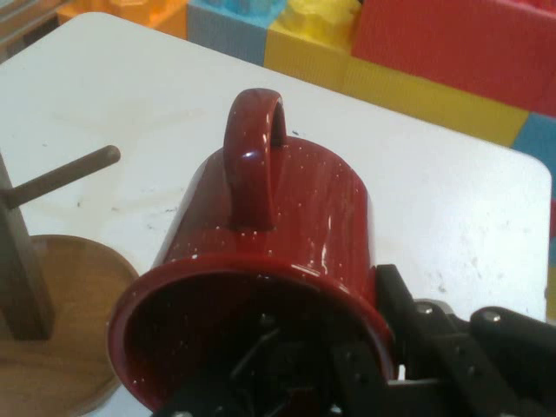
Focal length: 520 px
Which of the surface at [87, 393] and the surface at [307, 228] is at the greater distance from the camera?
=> the surface at [87, 393]
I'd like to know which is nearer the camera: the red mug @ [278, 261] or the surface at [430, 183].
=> the red mug @ [278, 261]
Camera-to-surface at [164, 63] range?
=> 62.1 centimetres
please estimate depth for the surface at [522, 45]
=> 77.2 centimetres
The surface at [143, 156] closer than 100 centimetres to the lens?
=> yes
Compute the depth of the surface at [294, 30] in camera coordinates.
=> 91.7 centimetres
